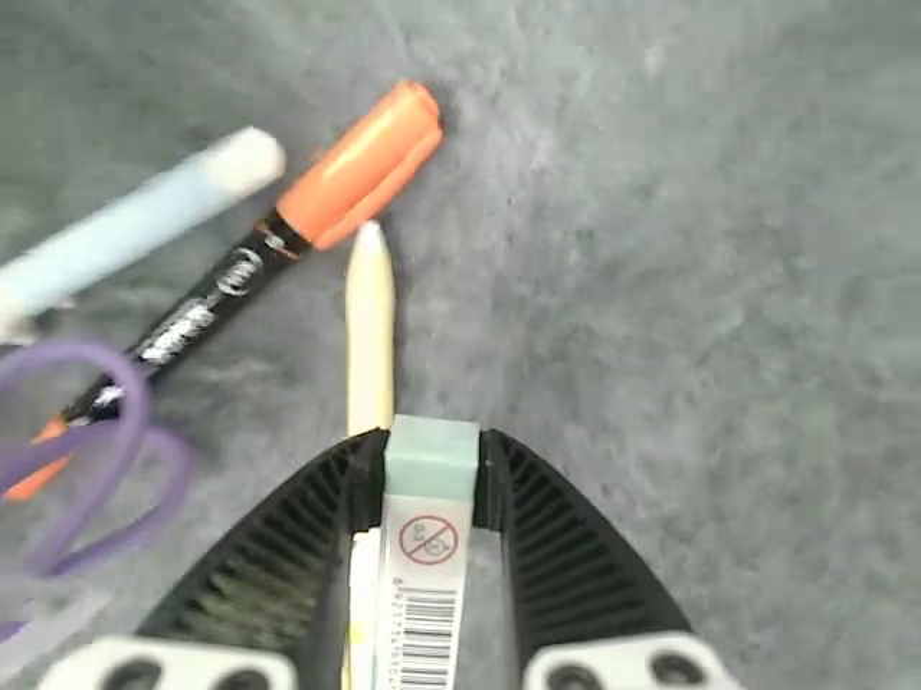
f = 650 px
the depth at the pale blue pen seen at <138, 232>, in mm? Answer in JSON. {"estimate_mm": 143}
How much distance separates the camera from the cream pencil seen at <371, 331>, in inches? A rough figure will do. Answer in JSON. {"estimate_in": 6}
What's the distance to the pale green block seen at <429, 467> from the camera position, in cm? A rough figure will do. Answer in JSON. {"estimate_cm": 12}
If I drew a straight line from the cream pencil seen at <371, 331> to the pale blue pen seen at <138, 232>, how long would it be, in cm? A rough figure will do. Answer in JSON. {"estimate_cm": 5}
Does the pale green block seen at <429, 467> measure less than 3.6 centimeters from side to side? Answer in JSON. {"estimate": true}
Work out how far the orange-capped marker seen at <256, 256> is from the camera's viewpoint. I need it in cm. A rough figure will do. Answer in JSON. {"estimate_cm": 14}
